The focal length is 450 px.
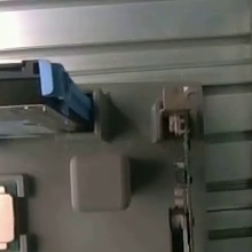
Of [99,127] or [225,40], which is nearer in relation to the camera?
[99,127]

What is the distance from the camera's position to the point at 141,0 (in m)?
0.384

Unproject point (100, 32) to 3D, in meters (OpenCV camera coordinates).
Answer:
(-0.020, -0.075, 0.384)

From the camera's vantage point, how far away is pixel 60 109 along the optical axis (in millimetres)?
242

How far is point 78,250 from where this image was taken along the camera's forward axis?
1.191 ft

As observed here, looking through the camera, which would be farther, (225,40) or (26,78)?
(225,40)

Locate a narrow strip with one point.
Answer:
(180, 234)

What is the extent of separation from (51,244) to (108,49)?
0.165 metres

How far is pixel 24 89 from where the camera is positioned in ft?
0.733

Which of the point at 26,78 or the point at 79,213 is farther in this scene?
the point at 79,213

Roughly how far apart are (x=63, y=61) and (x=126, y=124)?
74 millimetres

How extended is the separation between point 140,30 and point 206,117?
3.53 inches

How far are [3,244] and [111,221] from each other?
0.085 meters

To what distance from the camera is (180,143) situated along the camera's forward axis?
36.4 centimetres

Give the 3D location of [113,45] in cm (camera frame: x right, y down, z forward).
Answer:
(-0.9, -6.5, 38.3)

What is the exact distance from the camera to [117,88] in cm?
37.4

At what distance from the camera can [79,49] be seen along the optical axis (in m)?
0.385

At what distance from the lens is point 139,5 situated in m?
0.384
